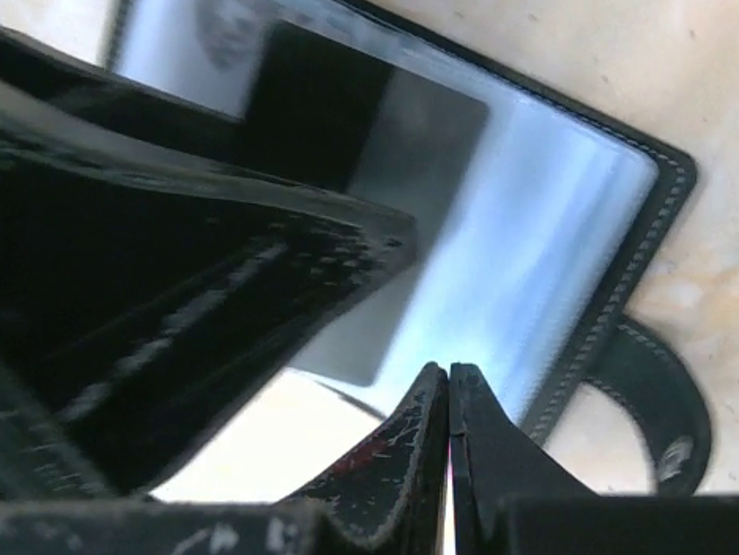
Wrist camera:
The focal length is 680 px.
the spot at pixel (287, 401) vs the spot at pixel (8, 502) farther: the spot at pixel (287, 401)
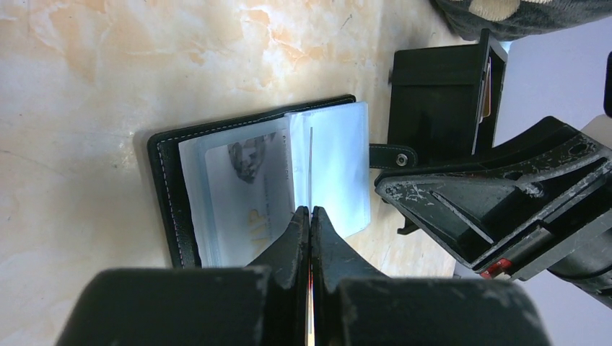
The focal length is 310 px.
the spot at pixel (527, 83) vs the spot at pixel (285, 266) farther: the spot at pixel (527, 83)
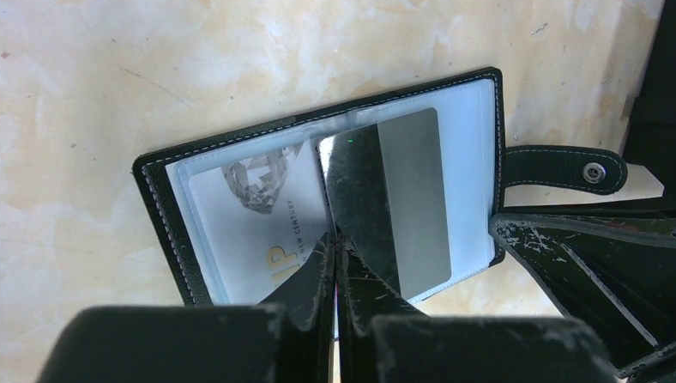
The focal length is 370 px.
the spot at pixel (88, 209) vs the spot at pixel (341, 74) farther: the spot at pixel (341, 74)
